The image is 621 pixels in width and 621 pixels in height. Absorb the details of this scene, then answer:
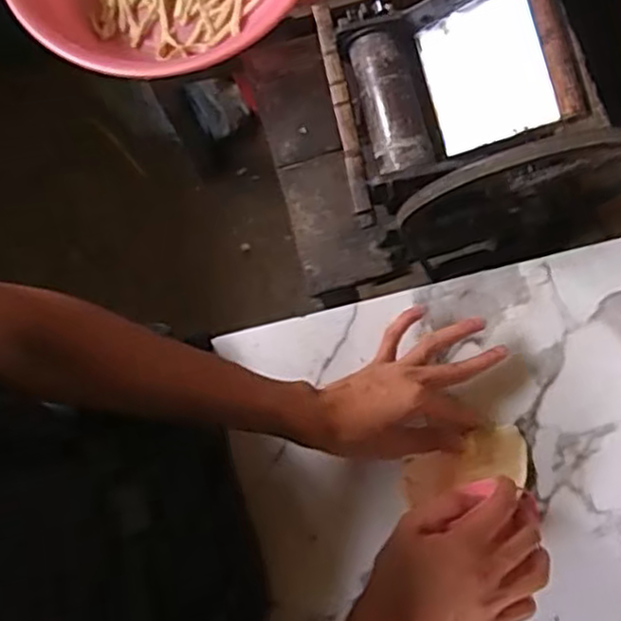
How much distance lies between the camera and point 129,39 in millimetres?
983

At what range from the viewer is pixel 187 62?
0.859 metres

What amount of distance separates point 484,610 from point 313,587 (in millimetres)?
152

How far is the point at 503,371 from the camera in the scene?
0.632 metres

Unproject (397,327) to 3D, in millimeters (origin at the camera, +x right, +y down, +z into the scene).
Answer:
(80, 11, 622)

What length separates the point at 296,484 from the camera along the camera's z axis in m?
0.634

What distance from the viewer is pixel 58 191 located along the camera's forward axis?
165.3 cm

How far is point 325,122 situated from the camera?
925mm

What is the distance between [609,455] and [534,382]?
89 mm

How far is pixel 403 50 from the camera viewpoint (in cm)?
68.1

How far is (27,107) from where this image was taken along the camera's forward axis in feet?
5.228

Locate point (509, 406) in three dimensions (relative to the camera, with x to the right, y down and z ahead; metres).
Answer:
(0.180, 0.082, 0.626)

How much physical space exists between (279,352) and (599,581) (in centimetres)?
33.5

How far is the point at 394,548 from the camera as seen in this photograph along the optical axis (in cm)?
54.3

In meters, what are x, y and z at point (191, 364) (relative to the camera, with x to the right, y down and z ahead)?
(-0.080, 0.034, 0.525)
